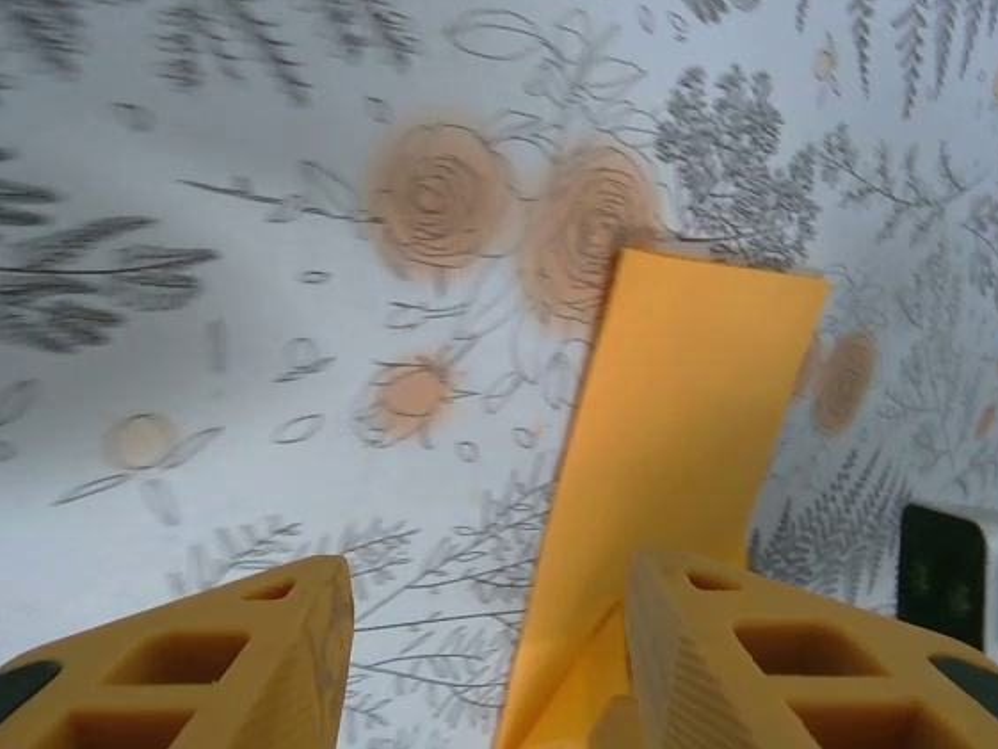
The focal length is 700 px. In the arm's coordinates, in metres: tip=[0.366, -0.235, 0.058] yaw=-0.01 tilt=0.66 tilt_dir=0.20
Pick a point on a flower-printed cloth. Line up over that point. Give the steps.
Flower-printed cloth: pixel (287, 177)
Going straight down, the gripper lands at: (333, 452)
Error right in the image ≈ -0.005 m
Error up in the image ≈ 0.051 m
Image right, in the arm's axes = (cos(yaw), sin(yaw)) = (cos(-0.01), sin(-0.01)) = (1.000, -0.010)
Image up, in the arm's axes = (-sin(yaw), cos(yaw)) = (0.010, 1.000)
Move = error right × image right + error up × image up = -0.005 × (1.000, -0.010) + 0.051 × (0.010, 1.000) = (-0.004, 0.051) m
New position = tip + move = (0.366, -0.235) + (-0.004, 0.051) = (0.362, -0.184) m
Distance to move = √((-0.004)² + 0.051²) = 0.051 m
Lined up already (within 0.02 m)? 0.051 ≥ 0.02, so no
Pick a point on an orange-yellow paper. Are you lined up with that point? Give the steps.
Orange-yellow paper: pixel (701, 342)
Going straight down, the gripper lands at: (333, 452)
Error right in the image ≈ 0.106 m
Error up in the image ≈ -0.002 m
Image right, in the arm's axes = (cos(yaw), sin(yaw)) = (cos(-0.01), sin(-0.01)) = (1.000, -0.010)
Image up, in the arm's axes = (-sin(yaw), cos(yaw)) = (0.010, 1.000)
Move = error right × image right + error up × image up = 0.106 × (1.000, -0.010) + (-0.002) × (0.010, 1.000) = (0.106, -0.003) m
New position = tip + move = (0.366, -0.235) + (0.106, -0.003) = (0.472, -0.238) m
Distance to move = √(0.106² + (-0.003)²) = 0.106 m
Lined up (within 0.02 m)? 0.106 ≥ 0.02, so no
